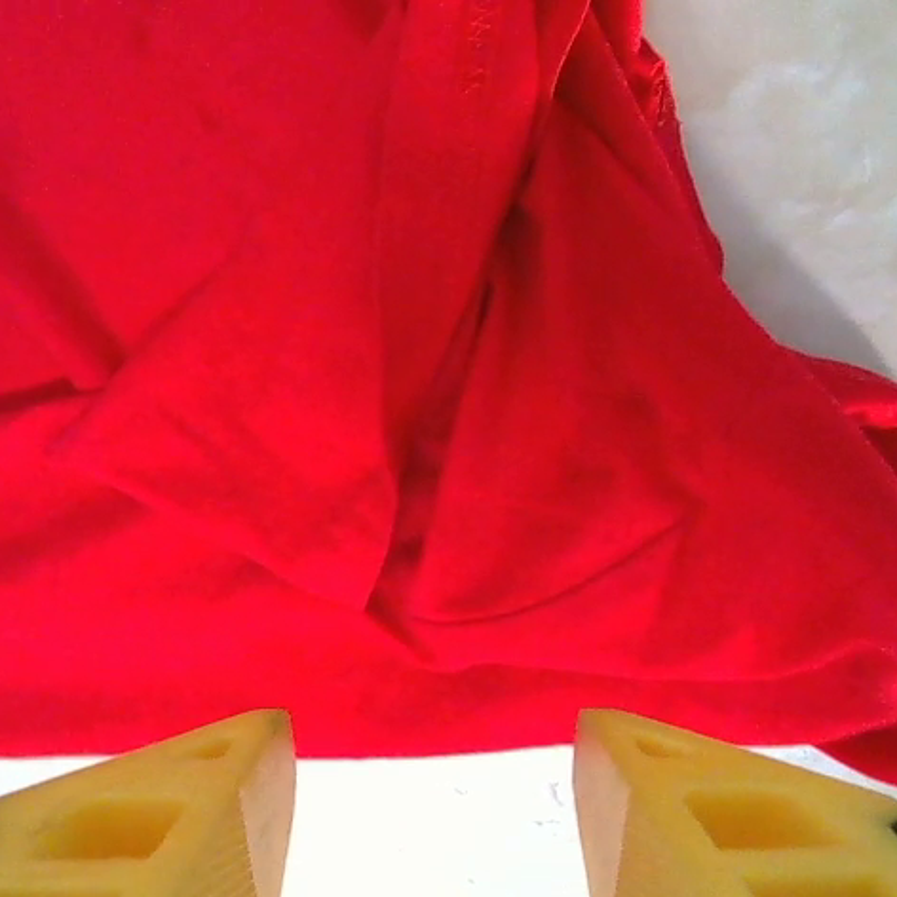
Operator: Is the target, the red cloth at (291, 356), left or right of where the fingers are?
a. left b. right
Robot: a. left
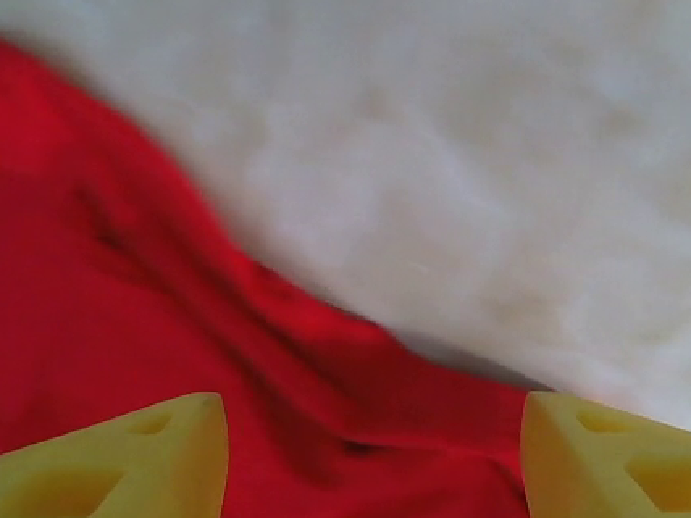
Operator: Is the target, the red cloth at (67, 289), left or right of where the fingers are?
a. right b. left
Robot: b. left
